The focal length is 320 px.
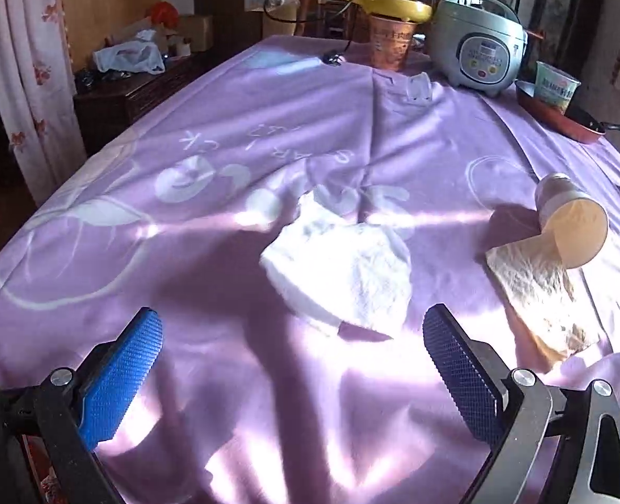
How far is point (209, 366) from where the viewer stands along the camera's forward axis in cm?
15.5

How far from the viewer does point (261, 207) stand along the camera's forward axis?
0.25 metres

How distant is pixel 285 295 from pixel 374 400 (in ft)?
0.23

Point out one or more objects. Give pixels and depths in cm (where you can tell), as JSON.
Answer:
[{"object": "purple tablecloth", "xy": [240, 155], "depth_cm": 30.5}, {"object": "stained tan napkin", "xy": [539, 297], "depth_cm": 20.6}, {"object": "white napkin", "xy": [340, 271], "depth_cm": 18.8}, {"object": "tipped paper cup", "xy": [570, 218], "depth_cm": 20.7}, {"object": "curtain", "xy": [25, 56]}]

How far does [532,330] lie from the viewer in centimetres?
18.8

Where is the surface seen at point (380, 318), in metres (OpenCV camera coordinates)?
(0.042, 0.040, 0.185)

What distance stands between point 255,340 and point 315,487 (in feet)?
0.29

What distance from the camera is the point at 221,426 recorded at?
0.426ft

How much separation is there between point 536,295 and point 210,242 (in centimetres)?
25.4

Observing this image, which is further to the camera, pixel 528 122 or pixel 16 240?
pixel 528 122

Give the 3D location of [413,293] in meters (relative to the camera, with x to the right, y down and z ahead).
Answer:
(0.071, 0.029, 0.211)

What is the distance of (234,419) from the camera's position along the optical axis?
13.3 cm

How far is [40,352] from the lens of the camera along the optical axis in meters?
0.13

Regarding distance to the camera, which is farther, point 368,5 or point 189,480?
point 368,5

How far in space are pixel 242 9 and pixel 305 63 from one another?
188.8 cm

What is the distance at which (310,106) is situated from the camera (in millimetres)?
401

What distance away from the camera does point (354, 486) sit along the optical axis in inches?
4.34

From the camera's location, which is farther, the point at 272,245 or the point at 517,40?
the point at 517,40
